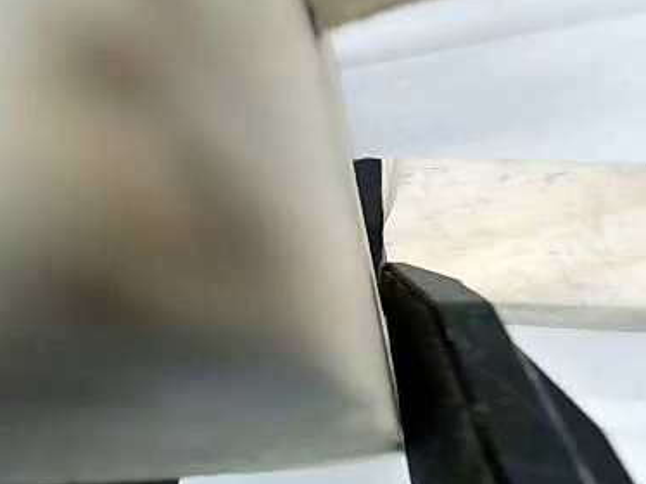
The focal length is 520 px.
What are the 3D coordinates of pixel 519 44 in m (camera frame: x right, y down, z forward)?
(0.069, -0.070, 0.190)

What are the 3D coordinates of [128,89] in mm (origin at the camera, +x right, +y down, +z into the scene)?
(-21, -16, 55)

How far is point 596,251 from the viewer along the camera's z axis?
0.12 meters

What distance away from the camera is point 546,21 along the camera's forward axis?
19.2 cm

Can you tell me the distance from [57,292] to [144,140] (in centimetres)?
1.7

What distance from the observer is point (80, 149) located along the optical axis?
5.1 cm

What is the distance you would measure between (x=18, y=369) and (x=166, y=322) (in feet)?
0.05

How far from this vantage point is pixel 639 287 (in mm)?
121

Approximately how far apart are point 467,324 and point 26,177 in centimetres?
5.4

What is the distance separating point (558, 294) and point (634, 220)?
2.6 centimetres

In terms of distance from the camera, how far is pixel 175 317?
5.6cm

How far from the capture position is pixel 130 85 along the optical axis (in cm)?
5.5

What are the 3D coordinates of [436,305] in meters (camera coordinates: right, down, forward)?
(0.015, 0.008, 0.071)

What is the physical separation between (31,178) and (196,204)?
0.02 metres

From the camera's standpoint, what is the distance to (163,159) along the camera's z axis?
0.05m

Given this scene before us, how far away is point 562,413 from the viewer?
0.202 ft

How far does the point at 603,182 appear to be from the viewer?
0.13 meters

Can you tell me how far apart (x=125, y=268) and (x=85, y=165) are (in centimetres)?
1.1
